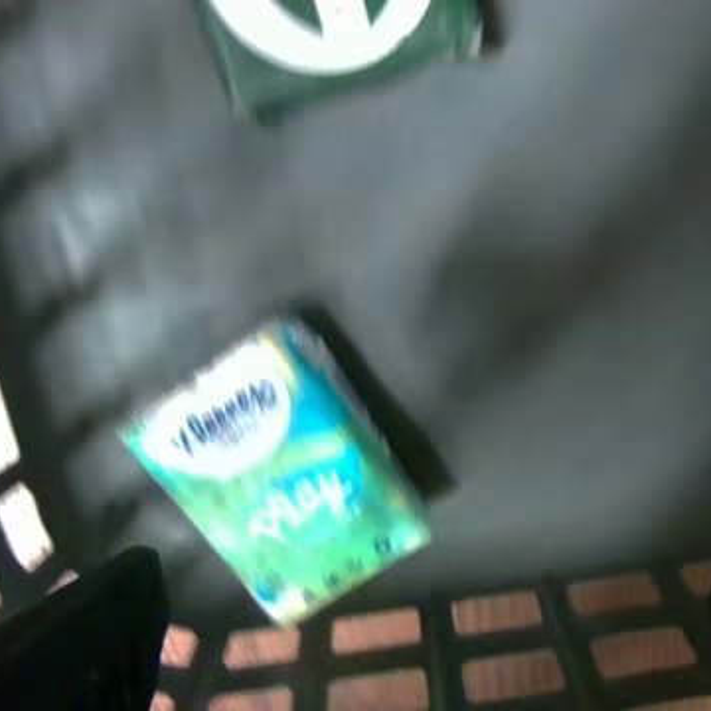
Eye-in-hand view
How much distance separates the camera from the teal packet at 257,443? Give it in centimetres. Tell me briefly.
Maybe 16.6 centimeters.

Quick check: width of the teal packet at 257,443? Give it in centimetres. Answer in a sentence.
It measures about 5.3 centimeters.

